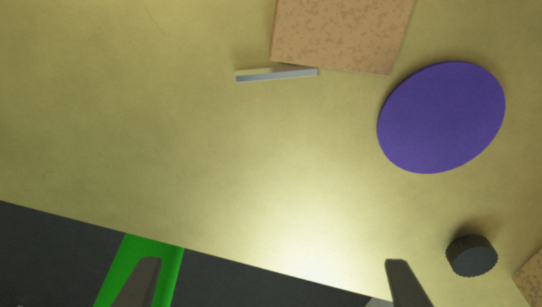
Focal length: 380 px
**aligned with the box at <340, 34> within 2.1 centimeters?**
No

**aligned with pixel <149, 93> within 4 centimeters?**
No

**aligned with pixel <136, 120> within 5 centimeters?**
No

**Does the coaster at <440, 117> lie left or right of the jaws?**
Right

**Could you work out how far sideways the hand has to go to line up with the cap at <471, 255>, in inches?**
6.9 inches right

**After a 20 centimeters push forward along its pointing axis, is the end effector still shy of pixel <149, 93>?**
No

